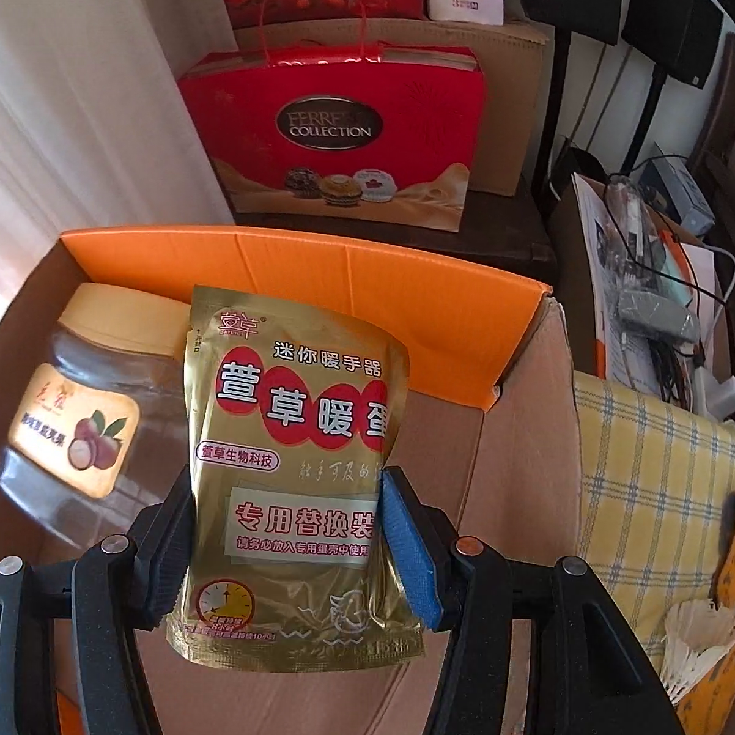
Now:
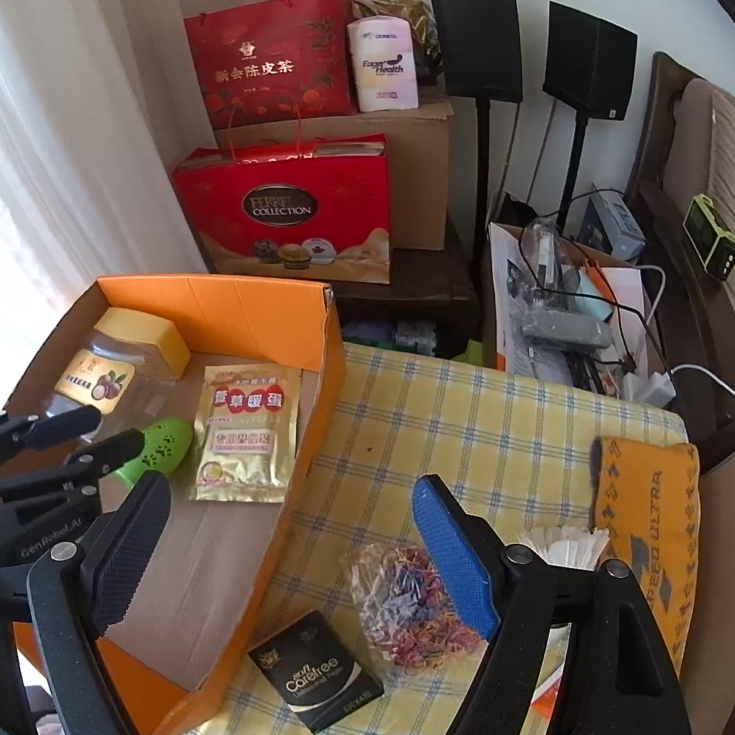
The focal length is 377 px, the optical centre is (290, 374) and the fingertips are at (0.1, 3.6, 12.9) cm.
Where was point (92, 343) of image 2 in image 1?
[57, 352]
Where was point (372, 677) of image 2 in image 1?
out of view
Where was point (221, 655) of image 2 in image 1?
out of view
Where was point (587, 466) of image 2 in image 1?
[718, 525]
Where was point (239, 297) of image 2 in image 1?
[348, 275]
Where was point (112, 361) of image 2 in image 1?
[96, 391]
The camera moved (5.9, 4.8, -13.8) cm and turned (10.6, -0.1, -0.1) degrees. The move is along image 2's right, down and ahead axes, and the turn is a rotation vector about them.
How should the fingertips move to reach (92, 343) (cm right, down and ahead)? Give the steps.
Match in image 1: (57, 352)
Lens distortion: significant, but it mostly cancels in the depth
Corrected for the turn = (57, 352) rotated by (-10.6, 0.1, 0.1) degrees = (56, 422)
Parallax in y = 422 - 343 = 79 px
Pixels from centre = 422 - 374 = 48 px
Depth = (focal length * move down - pixels from centre * move ahead) / parallax = (377 * 4.8 - 48 * (-13.8)) / 79 = (1809.6 - (-662.4)) / 79 = 2472 / 79 = 31.3 cm
Right of the camera: about -18.4 cm
Down from the camera: about -2.9 cm
From the fingertips = (right, down, depth) - fingertips = (-18.4, -2.9, 31.3) - (0.1, 3.6, 12.9) = (-18.5, -6.5, 18.4) cm
Would closing now pinch that exact spot? no
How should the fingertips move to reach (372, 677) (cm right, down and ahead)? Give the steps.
Match in image 1: out of view, so can't triangulate
Depth by eye: about 16.5 cm
Right of the camera: about 4.8 cm
Down from the camera: about 17.8 cm
From the fingertips = (right, down, depth) - fingertips = (4.8, 17.8, 16.5) - (0.1, 3.6, 12.9) = (4.7, 14.2, 3.6) cm
Would closing now pinch that exact spot? no
